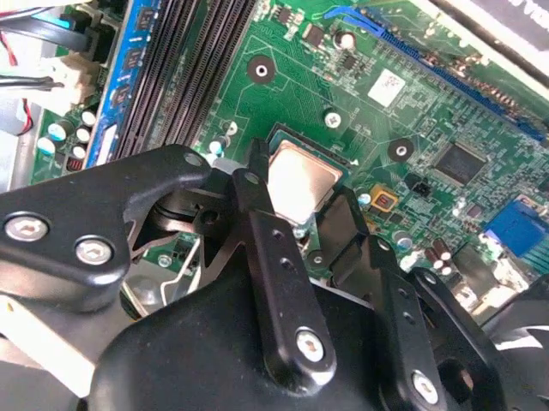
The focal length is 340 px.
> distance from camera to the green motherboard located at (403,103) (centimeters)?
It's about 15.1 cm away.
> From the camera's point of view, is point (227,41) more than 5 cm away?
yes
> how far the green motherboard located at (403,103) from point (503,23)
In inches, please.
Looks like 3.1 in.
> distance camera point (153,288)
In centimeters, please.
Looks like 21.3 cm.
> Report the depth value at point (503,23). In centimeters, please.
Estimated at 7.3 cm.
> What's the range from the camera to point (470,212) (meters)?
0.177 m from the camera.
